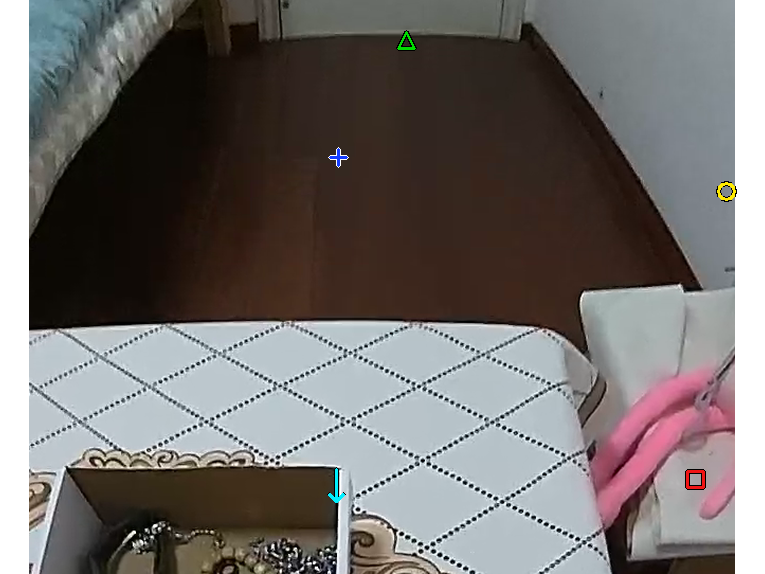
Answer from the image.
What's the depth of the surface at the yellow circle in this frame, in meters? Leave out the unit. 1.05
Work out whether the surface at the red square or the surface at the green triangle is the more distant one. surface at the green triangle
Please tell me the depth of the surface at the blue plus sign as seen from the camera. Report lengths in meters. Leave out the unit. 1.63
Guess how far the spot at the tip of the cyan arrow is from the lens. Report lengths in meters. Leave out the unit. 0.38
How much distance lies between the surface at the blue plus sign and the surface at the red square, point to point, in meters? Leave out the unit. 1.18
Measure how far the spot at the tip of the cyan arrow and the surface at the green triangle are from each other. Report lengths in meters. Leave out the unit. 2.14
